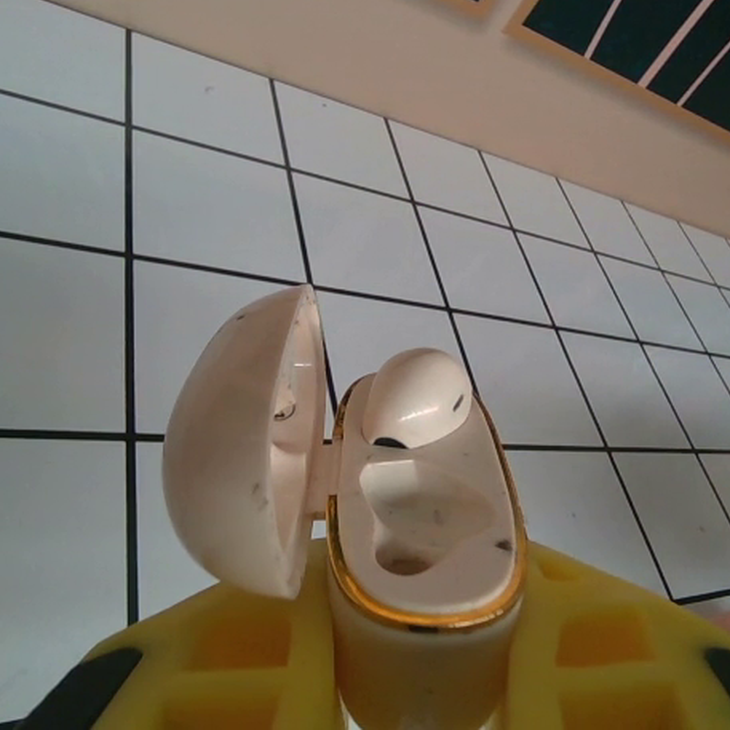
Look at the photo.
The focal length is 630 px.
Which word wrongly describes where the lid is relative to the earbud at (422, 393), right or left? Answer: right
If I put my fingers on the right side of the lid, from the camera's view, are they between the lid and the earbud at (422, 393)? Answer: yes
